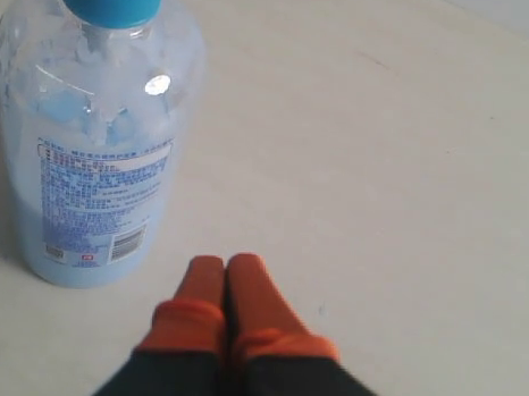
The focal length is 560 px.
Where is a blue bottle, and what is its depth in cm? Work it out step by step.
Position in the image: (100, 59)
Edges: (0, 102), (203, 76)
Size in the image = √((203 − 0)² + (102 − 76)²) = 205 px
Physical size ≈ 8.2 cm
Depth = focal length × physical size / size in the image = 560 × 8.2 / 205 = 22.4 cm
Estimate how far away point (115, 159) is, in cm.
22.2
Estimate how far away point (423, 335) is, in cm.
37.6
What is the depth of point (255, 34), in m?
0.511
